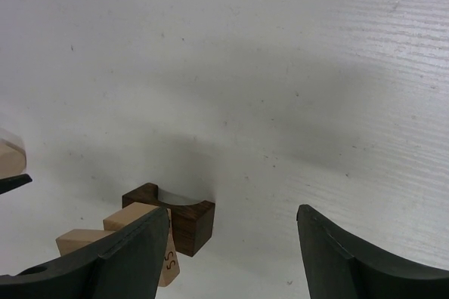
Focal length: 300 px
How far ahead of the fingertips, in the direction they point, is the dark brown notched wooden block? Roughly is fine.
19mm.
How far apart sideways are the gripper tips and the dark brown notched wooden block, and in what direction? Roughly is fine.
Left 28mm.
